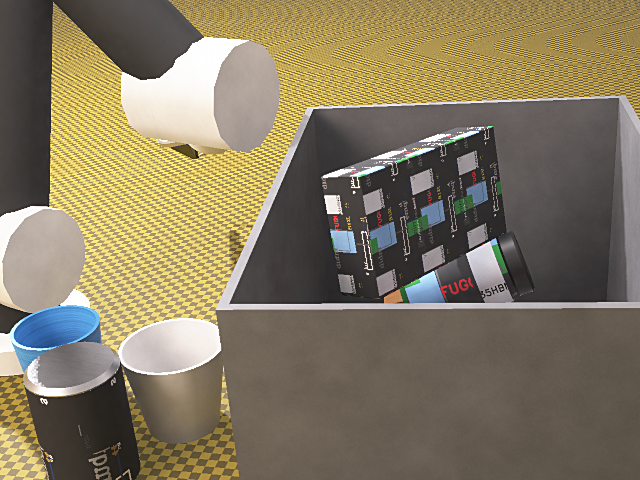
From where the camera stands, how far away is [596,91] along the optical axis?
5.302 ft

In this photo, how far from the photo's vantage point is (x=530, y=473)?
574 millimetres

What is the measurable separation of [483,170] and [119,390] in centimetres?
33.9

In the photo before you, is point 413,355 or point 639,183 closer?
point 413,355

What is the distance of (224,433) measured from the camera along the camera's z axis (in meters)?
0.81

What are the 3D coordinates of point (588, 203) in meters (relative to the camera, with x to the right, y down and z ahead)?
(0.263, -0.036, 0.909)

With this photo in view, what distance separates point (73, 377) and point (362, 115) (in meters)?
0.38

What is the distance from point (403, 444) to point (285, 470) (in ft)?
0.26

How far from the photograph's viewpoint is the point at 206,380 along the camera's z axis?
0.77 metres

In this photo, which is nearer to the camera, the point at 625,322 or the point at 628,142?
the point at 625,322

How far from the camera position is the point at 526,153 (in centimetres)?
89.5

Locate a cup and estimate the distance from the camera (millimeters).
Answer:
[181,392], 765 millimeters

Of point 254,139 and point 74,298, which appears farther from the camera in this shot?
point 74,298

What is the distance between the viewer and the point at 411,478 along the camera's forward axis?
587mm

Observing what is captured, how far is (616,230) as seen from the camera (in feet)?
2.91

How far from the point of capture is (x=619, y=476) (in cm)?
56.7

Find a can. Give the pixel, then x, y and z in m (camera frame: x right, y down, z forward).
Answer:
(82, 413), at (-0.178, 0.130, 0.696)

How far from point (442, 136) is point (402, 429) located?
27.9 centimetres

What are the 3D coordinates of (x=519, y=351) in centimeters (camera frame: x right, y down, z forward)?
(11.5, 6.5, 53.8)
